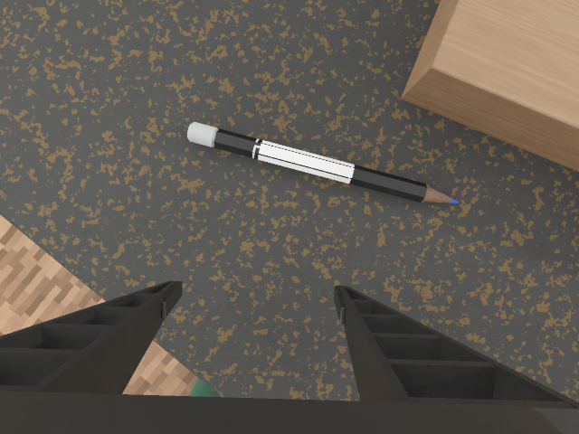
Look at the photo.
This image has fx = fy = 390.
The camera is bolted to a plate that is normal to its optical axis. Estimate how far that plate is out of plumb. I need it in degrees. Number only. 89
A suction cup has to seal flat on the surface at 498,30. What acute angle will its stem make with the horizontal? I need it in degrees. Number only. 90
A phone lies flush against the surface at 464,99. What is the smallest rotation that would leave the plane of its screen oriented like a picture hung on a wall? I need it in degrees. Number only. 0
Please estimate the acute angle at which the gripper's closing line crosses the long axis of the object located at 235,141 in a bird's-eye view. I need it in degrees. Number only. 13
